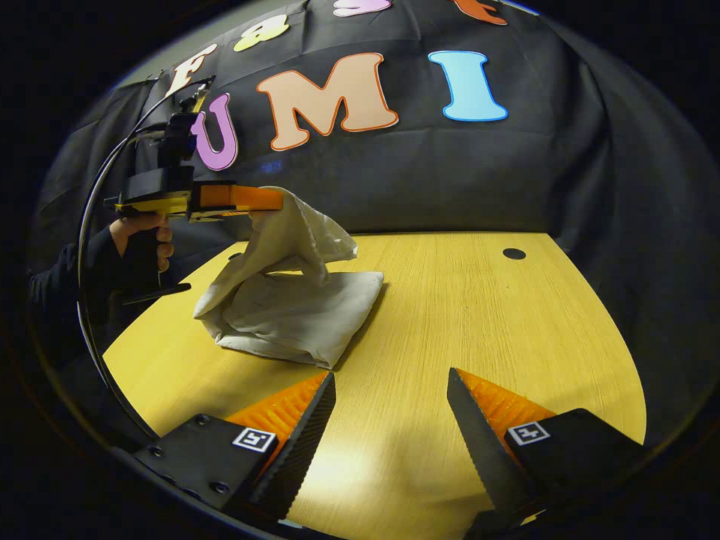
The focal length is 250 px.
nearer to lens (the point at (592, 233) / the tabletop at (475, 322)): tabletop at (475, 322)
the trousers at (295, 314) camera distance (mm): 376
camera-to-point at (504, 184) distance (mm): 482
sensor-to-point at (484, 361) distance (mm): 262
